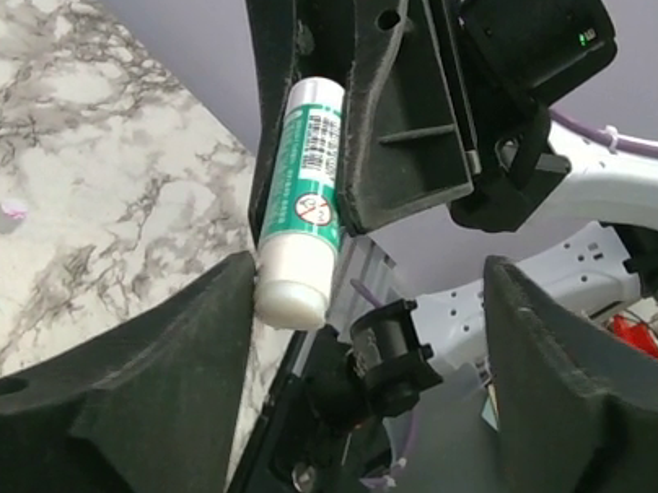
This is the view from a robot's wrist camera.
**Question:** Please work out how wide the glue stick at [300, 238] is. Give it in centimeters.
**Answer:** 1.6

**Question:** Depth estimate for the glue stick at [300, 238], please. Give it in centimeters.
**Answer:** 14.9

